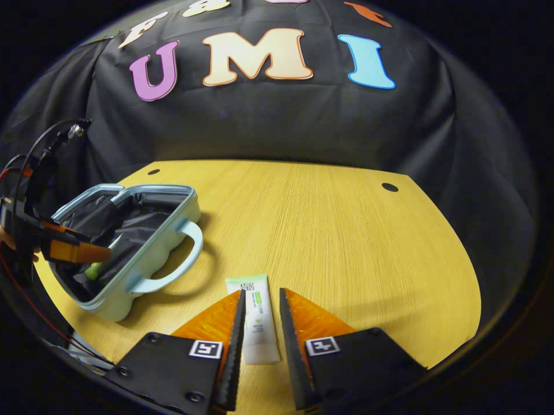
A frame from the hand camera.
Please report the distance between the lens and the wooden table at (340,242). [cm]
=> roughly 31.7 centimetres
